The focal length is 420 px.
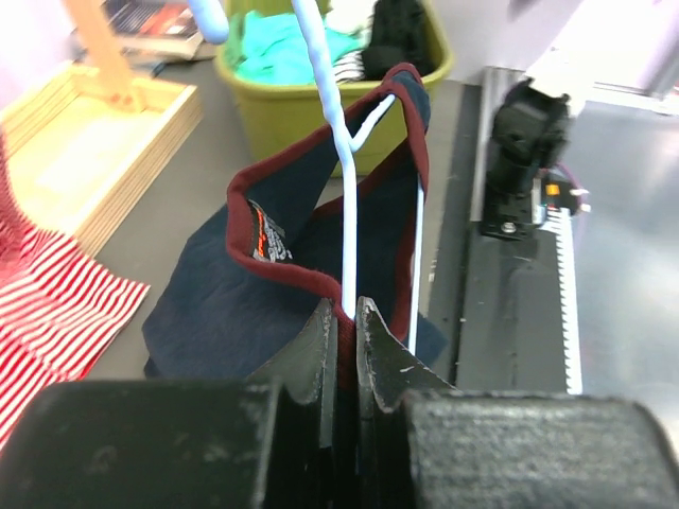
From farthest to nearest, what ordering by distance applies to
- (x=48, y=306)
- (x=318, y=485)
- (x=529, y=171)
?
(x=529, y=171), (x=48, y=306), (x=318, y=485)

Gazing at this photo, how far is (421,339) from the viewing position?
435mm

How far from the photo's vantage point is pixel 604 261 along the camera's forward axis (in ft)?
1.708

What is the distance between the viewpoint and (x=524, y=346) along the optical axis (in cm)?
45.0

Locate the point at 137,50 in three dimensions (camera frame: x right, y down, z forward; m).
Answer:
(-0.365, -0.361, 0.721)

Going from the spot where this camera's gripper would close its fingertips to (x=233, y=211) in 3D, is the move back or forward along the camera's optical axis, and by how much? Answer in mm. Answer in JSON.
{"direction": "forward", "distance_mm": 72}

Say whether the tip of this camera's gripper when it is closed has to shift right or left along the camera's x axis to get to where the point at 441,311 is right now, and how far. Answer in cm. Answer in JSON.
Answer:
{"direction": "right", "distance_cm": 11.3}

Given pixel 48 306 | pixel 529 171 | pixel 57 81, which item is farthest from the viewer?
pixel 57 81

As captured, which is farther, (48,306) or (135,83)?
(135,83)

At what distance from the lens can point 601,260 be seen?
52.1 cm

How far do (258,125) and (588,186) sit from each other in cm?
47.3

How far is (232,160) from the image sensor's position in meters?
0.612

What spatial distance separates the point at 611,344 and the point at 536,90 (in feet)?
0.967

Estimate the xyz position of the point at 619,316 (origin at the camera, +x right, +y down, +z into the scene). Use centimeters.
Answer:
(31.8, 7.1, 47.5)

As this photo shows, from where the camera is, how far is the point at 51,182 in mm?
572

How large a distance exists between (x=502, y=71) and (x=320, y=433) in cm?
85.1

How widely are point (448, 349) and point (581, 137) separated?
447 mm

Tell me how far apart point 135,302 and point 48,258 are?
0.100m

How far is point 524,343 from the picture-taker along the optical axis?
453 millimetres

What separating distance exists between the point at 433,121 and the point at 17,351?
2.064 feet

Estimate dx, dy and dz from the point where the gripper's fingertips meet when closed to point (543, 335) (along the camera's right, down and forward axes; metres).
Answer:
(0.220, 0.070, 0.309)

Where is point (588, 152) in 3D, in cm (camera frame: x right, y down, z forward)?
(38.0, -16.1, 64.1)

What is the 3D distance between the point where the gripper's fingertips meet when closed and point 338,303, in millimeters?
21

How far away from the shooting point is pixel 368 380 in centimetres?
7.8

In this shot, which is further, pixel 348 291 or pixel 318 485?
pixel 348 291

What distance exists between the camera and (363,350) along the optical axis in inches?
3.78

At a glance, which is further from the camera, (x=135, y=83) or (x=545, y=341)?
(x=135, y=83)
